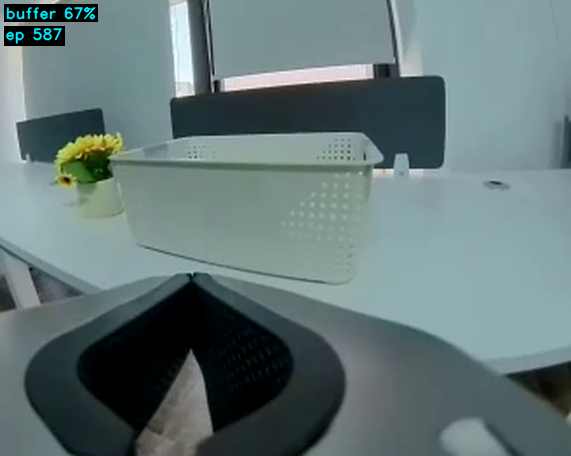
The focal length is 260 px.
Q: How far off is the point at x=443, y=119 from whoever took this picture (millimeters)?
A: 623
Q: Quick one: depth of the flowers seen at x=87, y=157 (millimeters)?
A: 402
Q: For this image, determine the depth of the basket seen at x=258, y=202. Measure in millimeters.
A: 280
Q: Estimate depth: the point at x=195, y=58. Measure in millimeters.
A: 890
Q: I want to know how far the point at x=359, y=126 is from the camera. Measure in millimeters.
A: 658
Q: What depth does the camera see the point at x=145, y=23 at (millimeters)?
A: 750
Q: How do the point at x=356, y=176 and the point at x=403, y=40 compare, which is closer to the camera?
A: point at x=356, y=176
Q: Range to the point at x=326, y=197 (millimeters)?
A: 263
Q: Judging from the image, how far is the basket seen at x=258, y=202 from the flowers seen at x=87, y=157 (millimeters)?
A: 385
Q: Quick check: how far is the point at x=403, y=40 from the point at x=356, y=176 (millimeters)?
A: 804
